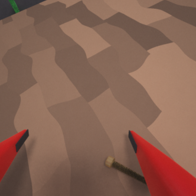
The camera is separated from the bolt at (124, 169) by 0.140 meters.
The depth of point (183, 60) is 0.213 meters.
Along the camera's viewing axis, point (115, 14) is 0.319 meters out.
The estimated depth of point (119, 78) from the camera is 0.214 meters.
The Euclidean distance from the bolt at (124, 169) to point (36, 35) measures 0.306 meters.
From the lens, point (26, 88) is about 0.238 meters away.
